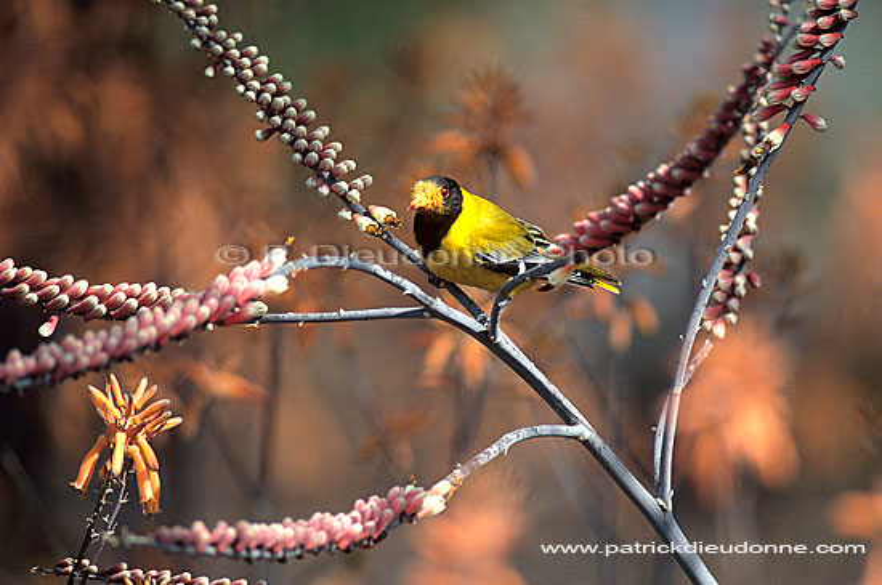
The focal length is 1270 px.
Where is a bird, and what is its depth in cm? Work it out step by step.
Location: (486, 242)
Endpoints: (408, 207), (616, 294)
Size in the image = sqrt((616 - 408)^2 + (294 - 207)^2) = 225 px
Physical size ≈ 16.5 cm
Distance from the camera = focal length * physical size / size in the image = 1270 * 16.5 / 225 = 93.1 cm
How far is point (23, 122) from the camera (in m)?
1.202
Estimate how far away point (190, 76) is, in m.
1.327
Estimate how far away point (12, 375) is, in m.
0.477
